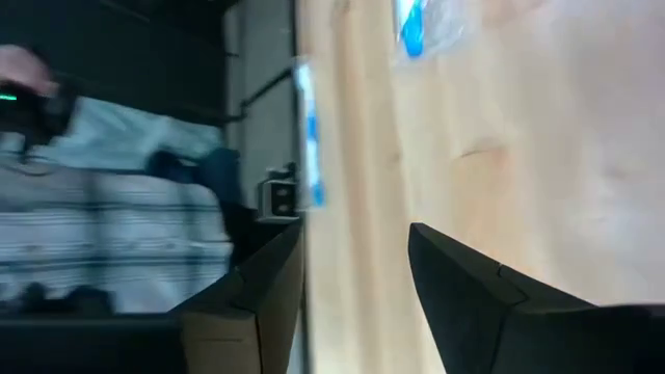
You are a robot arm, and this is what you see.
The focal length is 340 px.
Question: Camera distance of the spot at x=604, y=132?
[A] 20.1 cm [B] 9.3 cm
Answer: [A] 20.1 cm

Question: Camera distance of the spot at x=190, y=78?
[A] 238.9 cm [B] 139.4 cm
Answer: [A] 238.9 cm

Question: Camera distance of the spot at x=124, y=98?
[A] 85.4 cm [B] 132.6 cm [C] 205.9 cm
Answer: [C] 205.9 cm

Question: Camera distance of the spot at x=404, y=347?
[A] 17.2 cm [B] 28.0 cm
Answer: [B] 28.0 cm

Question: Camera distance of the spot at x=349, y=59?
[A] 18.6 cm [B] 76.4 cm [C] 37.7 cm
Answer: [C] 37.7 cm

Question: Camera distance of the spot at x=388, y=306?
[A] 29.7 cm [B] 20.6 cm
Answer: [A] 29.7 cm

